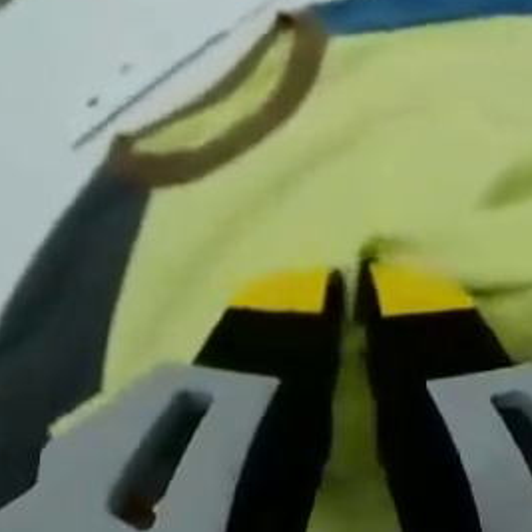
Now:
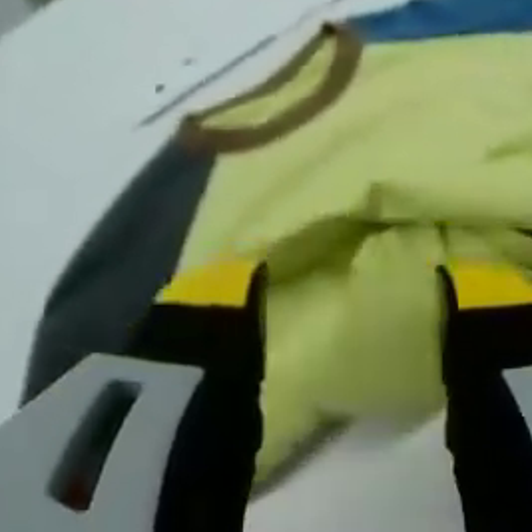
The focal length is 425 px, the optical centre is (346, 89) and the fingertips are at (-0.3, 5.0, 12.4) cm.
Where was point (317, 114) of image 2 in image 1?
[273, 130]
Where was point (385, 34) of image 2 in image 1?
[352, 24]
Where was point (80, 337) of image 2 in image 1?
[15, 403]
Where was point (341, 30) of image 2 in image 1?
[300, 22]
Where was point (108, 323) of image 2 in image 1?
[40, 387]
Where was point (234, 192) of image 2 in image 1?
[171, 237]
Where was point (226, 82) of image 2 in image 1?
[166, 92]
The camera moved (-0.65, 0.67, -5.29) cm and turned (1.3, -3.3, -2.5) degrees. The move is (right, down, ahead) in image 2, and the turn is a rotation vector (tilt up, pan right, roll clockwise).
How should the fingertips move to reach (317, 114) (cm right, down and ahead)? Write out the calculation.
Match in image 1: (273, 130)
Lens distortion: small
Corrected for the turn = (273, 130) rotated by (-1.3, 3.3, 2.5) degrees = (296, 137)
Shift in y = 137 − 114 = 23 px
Pixels from centre = 137 − 89 = 48 px
Depth = (focal length × move down − pixels from centre × move ahead) ÷ shift = (425 × 0.67 − 48 × (-5.29)) ÷ 23 = (284.75 − (-253.92)) ÷ 23 = 538.67 ÷ 23 = 23.4 cm
Right of the camera = (x − centre x) × depth ÷ focal length = (317 − 346) × 23.4 ÷ 425 = -1.6 cm
Down from the camera = (y − centre y) × depth ÷ focal length = (114 − 89) × 23.4 ÷ 425 = 1.4 cm
Offset = (right, down, depth) − fingertips = (-1.6, 1.4, 23.4) − (-0.3, 5.0, 12.4) = (-1.3, -3.6, 11.0) cm
If I closed now, would that point be between the fingertips? no
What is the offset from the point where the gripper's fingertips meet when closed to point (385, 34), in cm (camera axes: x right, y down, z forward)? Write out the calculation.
Match in image 1: (352, 24)
Lens distortion: small
Corrected for the turn = (352, 24) rotated by (-1.3, 3.3, 2.5) degrees = (379, 35)
Shift in x = 379 − 385 = -6 px, too small to triangulate
Depth ≈ 27.9 cm
Right of the camera = (x − centre x) × depth ÷ focal length = (385 − 346) × 27.9 ÷ 425 = 2.6 cm
Down from the camera = (y − centre y) × depth ÷ focal length = (34 − 89) × 27.9 ÷ 425 = -3.6 cm
Offset = (right, down, depth) − fingertips = (2.6, -3.6, 27.9) − (-0.3, 5.0, 12.4) = (2.9, -8.6, 15.5) cm
If I closed now, would that point be between the fingertips? no
